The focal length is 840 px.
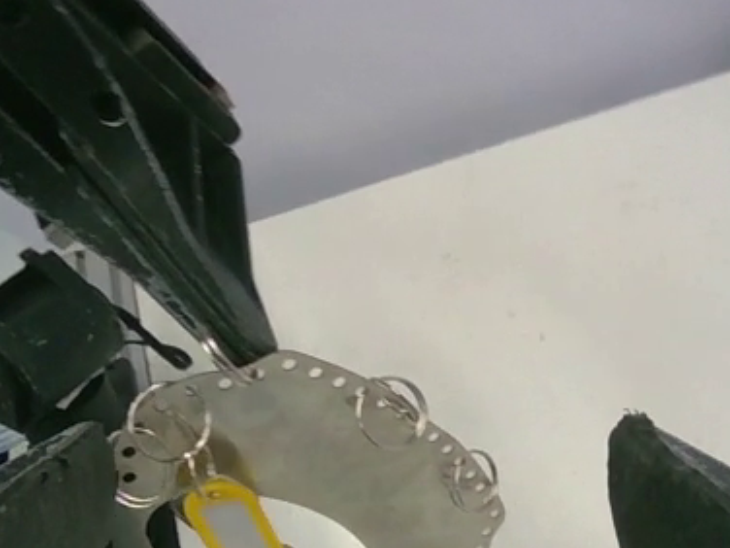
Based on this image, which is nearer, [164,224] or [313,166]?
[164,224]

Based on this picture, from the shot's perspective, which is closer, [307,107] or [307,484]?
[307,484]

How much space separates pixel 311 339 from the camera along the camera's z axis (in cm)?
63.4

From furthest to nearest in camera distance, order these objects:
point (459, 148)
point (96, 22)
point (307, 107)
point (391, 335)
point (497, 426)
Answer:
point (459, 148) → point (307, 107) → point (391, 335) → point (497, 426) → point (96, 22)

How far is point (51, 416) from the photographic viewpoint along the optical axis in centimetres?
50.3

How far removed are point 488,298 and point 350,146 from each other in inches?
11.41

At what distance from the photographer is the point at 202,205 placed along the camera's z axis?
0.261 metres

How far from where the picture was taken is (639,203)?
0.704 metres

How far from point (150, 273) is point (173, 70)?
2.66 inches

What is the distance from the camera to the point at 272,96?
31.92 inches

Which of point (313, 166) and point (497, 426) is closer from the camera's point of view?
point (497, 426)

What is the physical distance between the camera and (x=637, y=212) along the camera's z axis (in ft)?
2.274

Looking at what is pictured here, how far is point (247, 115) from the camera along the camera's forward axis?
814 mm

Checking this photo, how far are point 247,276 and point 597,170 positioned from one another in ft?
1.846

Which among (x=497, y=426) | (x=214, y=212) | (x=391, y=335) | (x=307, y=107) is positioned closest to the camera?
(x=214, y=212)

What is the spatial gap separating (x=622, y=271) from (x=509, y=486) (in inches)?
8.85

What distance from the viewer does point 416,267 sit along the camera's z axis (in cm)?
68.7

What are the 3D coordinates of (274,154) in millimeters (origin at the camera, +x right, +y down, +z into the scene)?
(-90, -117, 842)

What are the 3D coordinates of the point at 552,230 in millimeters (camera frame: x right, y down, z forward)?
(154, -35, 696)

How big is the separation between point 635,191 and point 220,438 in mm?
560

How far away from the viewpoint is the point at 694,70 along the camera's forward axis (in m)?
0.936

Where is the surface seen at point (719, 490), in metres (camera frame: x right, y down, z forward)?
(0.045, 0.027, 0.104)
